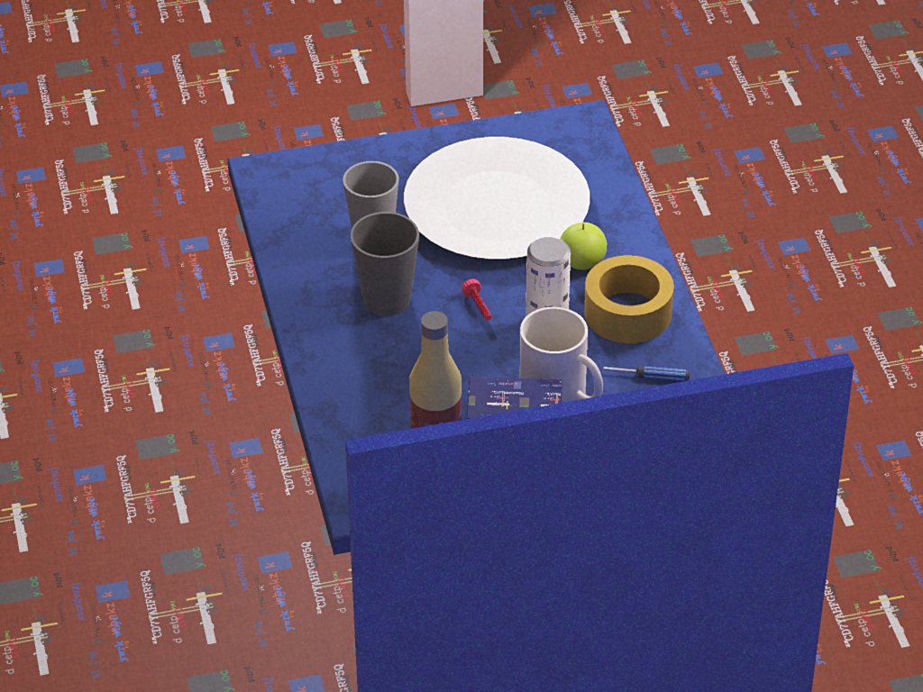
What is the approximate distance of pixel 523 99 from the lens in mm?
4961

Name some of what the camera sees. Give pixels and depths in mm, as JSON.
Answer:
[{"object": "can", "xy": [547, 274], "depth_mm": 3369}, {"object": "bolt", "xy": [473, 292], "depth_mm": 3494}]

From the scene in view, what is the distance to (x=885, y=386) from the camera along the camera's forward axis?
14.540ft

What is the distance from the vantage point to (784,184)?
4.791 m

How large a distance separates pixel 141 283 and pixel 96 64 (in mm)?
602

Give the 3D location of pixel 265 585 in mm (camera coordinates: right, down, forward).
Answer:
(-292, 357, 4137)

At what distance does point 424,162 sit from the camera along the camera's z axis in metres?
3.672

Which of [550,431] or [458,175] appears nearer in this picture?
[550,431]

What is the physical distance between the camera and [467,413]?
10.623ft

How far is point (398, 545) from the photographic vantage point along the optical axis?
9.689 feet

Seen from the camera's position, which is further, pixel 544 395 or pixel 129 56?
pixel 129 56

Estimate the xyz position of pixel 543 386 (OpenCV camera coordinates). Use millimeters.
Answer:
(96, 47, 3269)

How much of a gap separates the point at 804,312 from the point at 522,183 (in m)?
1.028

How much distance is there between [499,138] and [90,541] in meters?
0.975

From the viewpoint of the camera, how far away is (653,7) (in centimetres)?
515.5

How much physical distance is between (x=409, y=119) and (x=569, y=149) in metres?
1.233

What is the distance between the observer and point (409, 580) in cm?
299.6

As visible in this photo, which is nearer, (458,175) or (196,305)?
(458,175)
